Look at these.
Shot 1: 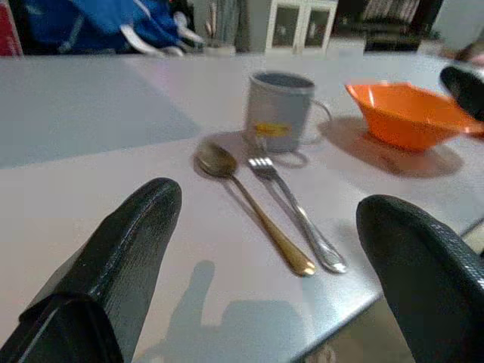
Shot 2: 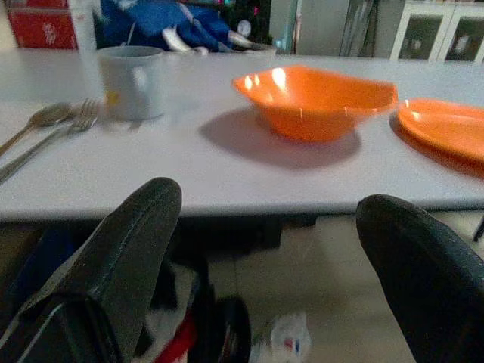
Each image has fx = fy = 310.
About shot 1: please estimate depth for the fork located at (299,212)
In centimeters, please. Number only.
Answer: 28.2
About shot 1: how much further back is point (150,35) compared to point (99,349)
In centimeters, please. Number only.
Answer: 75.2
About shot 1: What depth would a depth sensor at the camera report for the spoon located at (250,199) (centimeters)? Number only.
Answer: 28.8
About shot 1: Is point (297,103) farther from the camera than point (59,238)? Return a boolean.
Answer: True
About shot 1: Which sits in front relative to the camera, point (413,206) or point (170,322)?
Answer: point (413,206)
